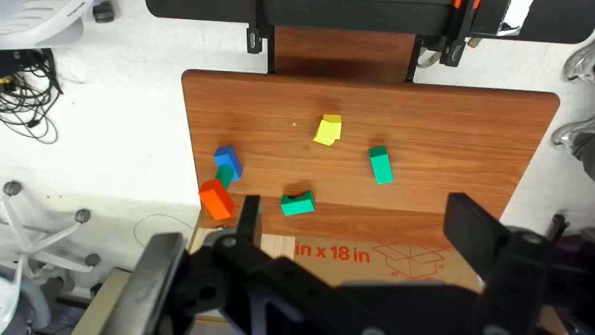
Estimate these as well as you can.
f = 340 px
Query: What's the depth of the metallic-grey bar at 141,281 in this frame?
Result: 3.7 in
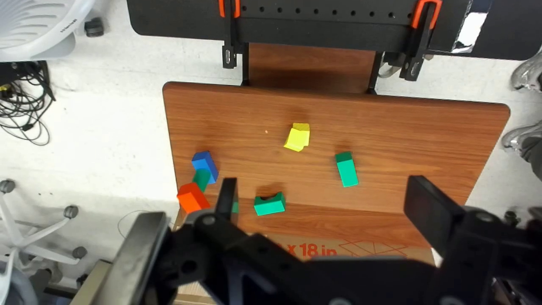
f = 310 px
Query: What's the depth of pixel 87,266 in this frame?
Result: 81.9 in
